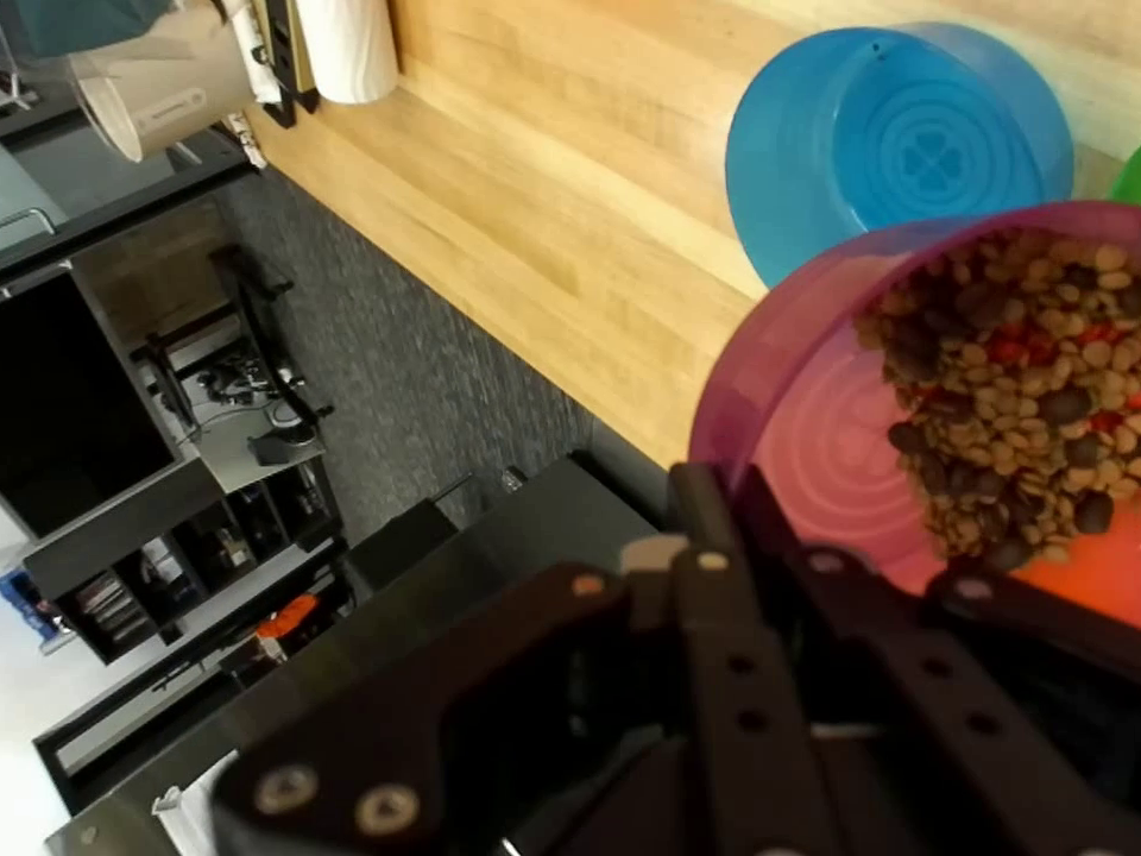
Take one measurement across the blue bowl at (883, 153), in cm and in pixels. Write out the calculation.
Actual size ≈ 11.0 cm
Opposite edges: (726, 181), (1047, 84)
Apparent size = √((1047 − 726)² + (181 − 84)²) = 335 px
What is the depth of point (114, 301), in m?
4.079
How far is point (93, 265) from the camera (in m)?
3.896
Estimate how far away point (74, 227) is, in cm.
321.8
